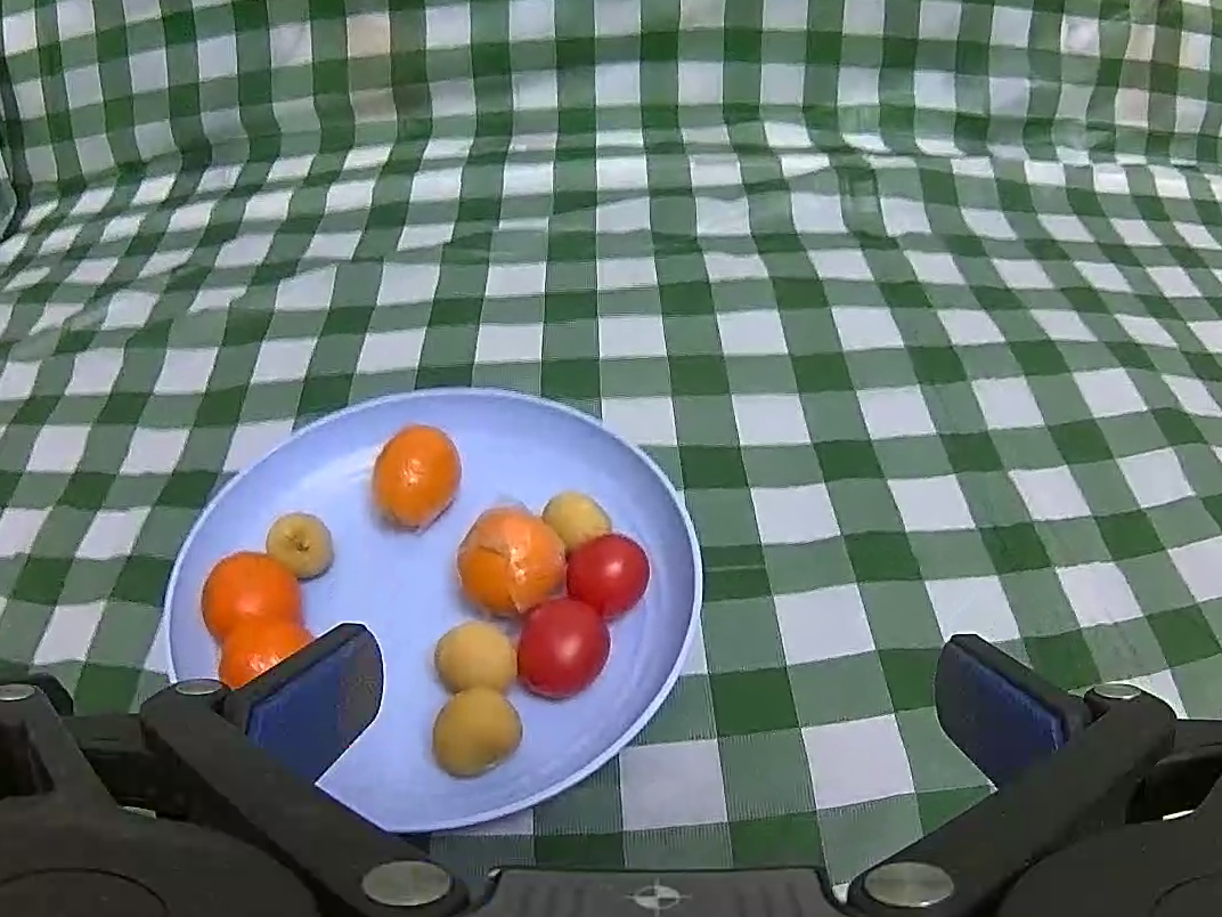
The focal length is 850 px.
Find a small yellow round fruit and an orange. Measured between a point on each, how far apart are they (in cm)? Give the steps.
Small yellow round fruit: pixel (473, 729), depth ≈ 25.2 cm
Orange: pixel (511, 559), depth ≈ 28.8 cm
Difference in the image plane ≈ 5.0 cm
Depth difference = 28.8 - 25.2 = 3.6 cm
Total distance = √(difference in the image plane² + depth difference²) = √(5.0² + 3.6²) = 6.2 cm
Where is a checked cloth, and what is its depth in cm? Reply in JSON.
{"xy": [879, 90], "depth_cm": 61.4}
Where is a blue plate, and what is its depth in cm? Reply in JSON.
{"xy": [524, 451], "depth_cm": 36.0}
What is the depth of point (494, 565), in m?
0.288
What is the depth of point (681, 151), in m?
0.574
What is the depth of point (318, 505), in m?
0.343
